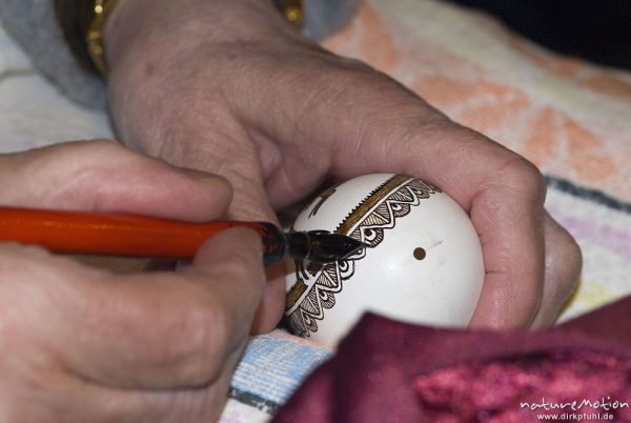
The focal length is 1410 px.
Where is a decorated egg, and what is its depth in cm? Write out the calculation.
Position in the image: (390, 262)
Endpoints: (287, 287), (476, 235)
Size in the image = sqrt((476 - 287)**2 + (287 - 235)**2) = 196 px
Real size ~ 4.7 cm
Distance = focal length * real size / size in the image = 1410 * 4.7 / 196 = 33.8 cm
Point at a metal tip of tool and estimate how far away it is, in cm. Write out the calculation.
Position in the image: (323, 246)
Endpoints: (289, 246), (369, 246)
Size in the image = 369 - 289 = 80 px
Real size ~ 1.9 cm
Distance = focal length * real size / size in the image = 1410 * 1.9 / 80 = 33.5 cm
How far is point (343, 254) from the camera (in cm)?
33.3
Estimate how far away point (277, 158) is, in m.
0.388
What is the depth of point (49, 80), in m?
0.467
